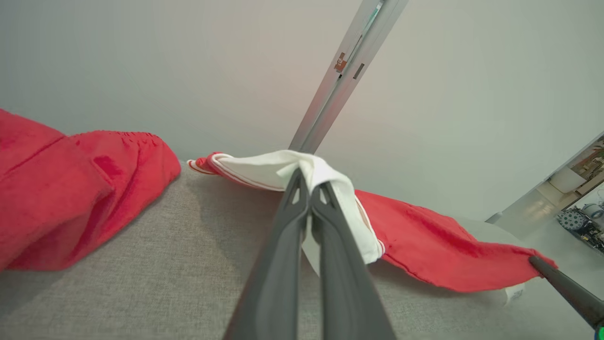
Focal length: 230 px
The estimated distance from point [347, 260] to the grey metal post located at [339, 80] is 19.1 inches.
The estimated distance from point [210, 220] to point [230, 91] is 13.4 inches.
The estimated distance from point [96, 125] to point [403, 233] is 23.8 inches.
